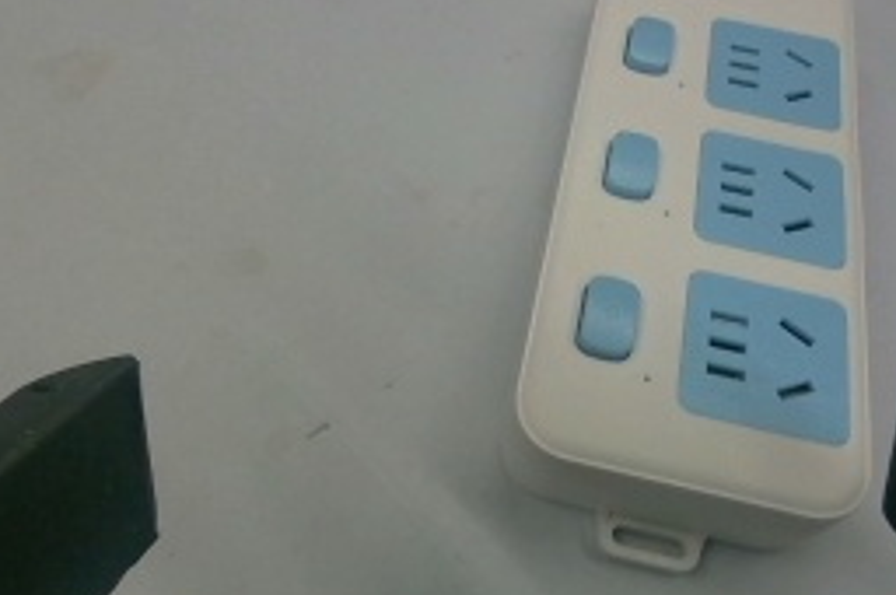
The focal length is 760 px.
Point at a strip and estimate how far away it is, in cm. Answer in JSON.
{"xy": [687, 246], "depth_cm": 16.8}
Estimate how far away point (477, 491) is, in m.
0.170
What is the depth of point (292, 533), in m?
0.164
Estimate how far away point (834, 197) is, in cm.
17.7
